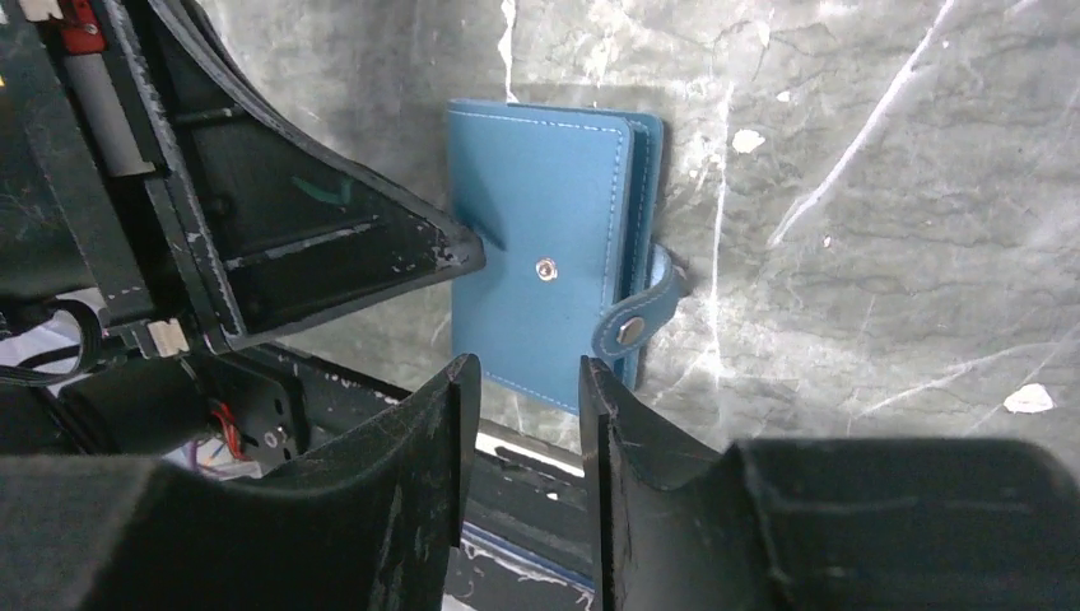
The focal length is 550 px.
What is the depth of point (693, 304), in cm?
19.0
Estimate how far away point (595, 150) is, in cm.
17.1
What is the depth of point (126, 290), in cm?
13.6
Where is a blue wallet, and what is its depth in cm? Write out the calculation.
Position in the image: (572, 295)
Endpoints: (563, 108), (567, 410)
Size in pixels = sqrt((567 - 563)**2 + (410 - 108)**2) = 302 px
Actual size ~ 10.6 cm
Distance from the camera = focal length * actual size / size in pixels = 550 * 10.6 / 302 = 19.3 cm
